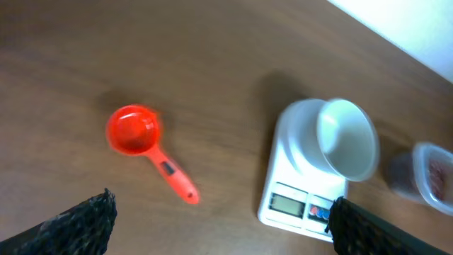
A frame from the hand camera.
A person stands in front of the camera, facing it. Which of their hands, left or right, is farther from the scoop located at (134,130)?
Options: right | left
left
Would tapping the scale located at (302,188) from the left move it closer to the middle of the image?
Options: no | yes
no
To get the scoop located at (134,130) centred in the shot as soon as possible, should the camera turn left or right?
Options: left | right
left
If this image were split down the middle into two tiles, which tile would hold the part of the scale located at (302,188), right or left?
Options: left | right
right
